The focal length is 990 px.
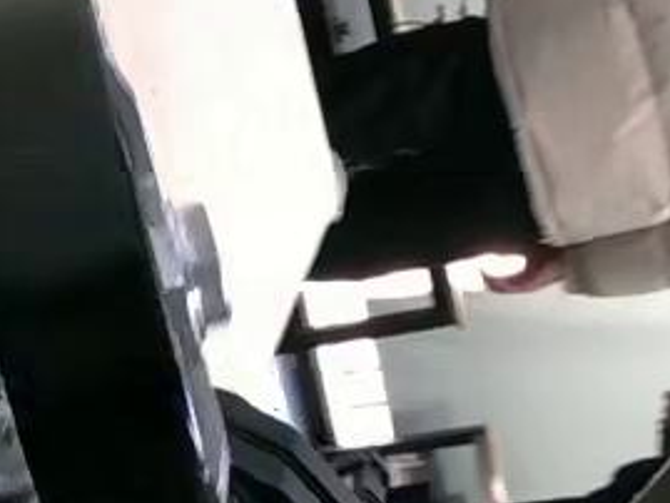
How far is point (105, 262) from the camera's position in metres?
0.082

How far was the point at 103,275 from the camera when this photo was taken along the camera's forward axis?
3.23 inches

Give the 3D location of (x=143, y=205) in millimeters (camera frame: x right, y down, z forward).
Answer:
(-17, -4, 86)

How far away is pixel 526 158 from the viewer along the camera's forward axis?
4.075 feet

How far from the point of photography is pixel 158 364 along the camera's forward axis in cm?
8.3

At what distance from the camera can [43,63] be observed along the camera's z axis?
88 millimetres

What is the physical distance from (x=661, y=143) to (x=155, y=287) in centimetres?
123.4

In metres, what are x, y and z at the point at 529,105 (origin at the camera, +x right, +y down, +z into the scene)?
(0.241, -0.183, 1.229)

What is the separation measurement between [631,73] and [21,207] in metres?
1.220

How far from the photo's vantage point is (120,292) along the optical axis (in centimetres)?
8.2

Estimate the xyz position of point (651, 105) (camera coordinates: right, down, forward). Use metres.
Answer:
(0.390, -0.182, 1.226)

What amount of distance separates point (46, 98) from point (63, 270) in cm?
1.6

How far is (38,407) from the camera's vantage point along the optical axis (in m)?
0.083

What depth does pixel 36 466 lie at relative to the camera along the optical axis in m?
0.084

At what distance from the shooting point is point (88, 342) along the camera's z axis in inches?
3.24
